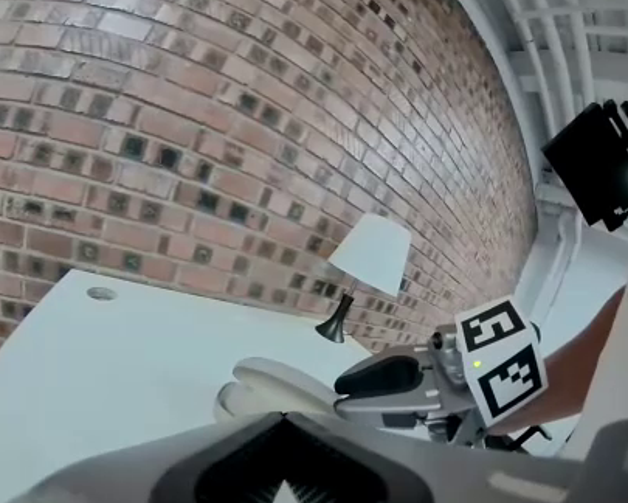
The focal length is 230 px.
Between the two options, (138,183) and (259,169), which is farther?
(259,169)

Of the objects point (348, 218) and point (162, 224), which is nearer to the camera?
point (162, 224)

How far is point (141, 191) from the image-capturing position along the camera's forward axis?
16.08 inches

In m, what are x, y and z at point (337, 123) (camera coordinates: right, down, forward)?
(0.070, -0.348, 0.620)

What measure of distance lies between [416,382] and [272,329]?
0.402 meters

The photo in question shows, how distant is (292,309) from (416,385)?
0.534 metres

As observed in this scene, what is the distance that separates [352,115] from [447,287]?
1.015 meters

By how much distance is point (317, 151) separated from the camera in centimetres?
61.0

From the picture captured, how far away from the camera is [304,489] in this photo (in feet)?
0.229

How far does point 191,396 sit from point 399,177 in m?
0.838

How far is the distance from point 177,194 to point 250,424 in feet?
1.652

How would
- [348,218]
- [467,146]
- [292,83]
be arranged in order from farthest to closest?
[467,146], [348,218], [292,83]

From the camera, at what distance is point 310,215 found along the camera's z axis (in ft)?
2.125

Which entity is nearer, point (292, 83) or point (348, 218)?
point (292, 83)

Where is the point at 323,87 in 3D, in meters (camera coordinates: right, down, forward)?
(0.036, -0.429, 0.572)

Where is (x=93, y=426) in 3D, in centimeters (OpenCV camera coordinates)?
(-20.4, 16.0, 12.1)

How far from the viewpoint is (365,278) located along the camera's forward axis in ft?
1.888

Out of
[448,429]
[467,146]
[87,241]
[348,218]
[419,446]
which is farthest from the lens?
[467,146]

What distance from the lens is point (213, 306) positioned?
50.9 centimetres

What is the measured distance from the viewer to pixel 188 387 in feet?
0.795

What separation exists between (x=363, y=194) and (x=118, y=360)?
2.376 feet

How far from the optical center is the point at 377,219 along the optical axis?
2.008 feet

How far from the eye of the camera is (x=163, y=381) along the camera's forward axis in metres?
0.229
